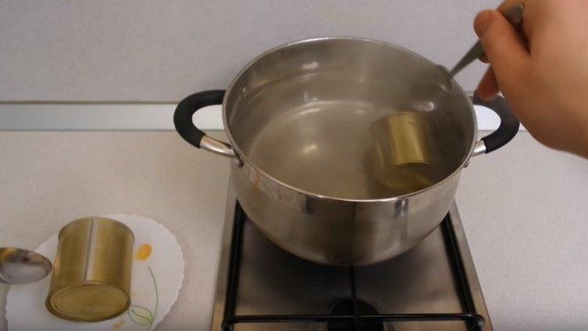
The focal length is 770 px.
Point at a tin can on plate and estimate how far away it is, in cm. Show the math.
Position in the image: (92, 270)
Edges: (78, 320), (106, 218)
Size in pixels = √((106 - 78)² + (320 - 218)²) = 106 px
Real size ≈ 9.5 cm
Depth = focal length · real size / size in pixels = 770 · 9.5 / 106 = 69.0 cm
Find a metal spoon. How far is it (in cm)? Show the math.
Position in the image: (444, 77)
Edges: (412, 106), (524, 9)
Size in pixels = √((524 - 412)² + (106 - 9)²) = 148 px
Real size ≈ 15.0 cm
Depth = focal length · real size / size in pixels = 770 · 15.0 / 148 = 78.0 cm
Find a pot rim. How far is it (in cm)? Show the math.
Position in the image: (335, 198)
Edges: (223, 104), (474, 142)
Size in pixels = √((474 - 223)² + (142 - 104)²) = 254 px
Real size ≈ 21.6 cm
Depth = focal length · real size / size in pixels = 770 · 21.6 / 254 = 65.5 cm
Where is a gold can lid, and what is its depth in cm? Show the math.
Position in the image: (88, 302)
Edges: (45, 303), (129, 301)
Size in pixels = √((129 - 45)² + (303 - 301)²) = 84 px
Real size ≈ 7.5 cm
Depth = focal length · real size / size in pixels = 770 · 7.5 / 84 = 68.8 cm
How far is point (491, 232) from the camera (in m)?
0.784
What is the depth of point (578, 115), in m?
0.572
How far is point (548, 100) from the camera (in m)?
0.584
